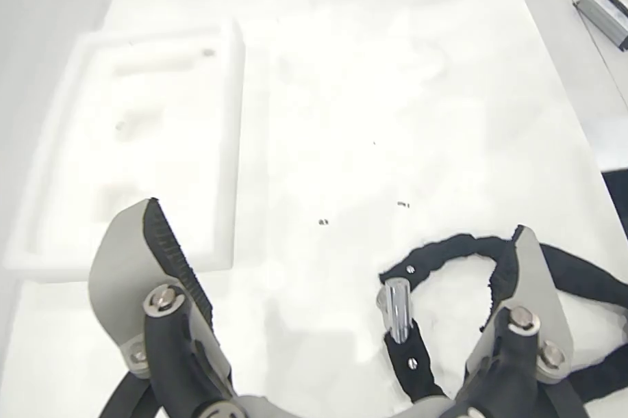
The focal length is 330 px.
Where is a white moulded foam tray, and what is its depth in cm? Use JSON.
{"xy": [146, 113], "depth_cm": 34.6}
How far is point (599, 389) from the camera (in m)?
0.24
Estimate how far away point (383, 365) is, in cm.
27.1
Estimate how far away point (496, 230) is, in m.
0.31
